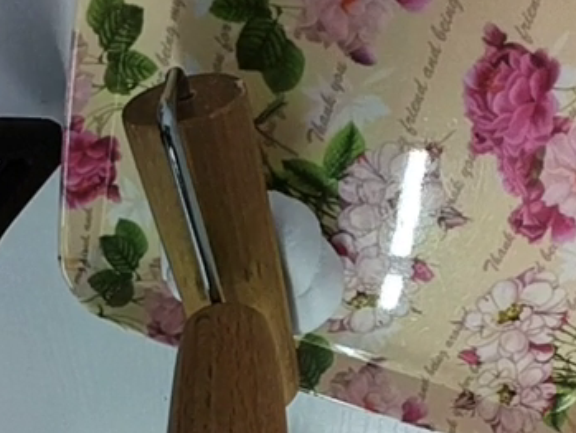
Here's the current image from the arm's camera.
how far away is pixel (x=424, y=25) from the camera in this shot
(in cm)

14.9 cm or so.

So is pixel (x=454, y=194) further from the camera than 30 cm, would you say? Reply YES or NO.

NO

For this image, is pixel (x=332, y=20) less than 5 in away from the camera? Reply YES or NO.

NO

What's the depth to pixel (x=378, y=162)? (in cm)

Roughly 17.0 cm from the viewpoint.

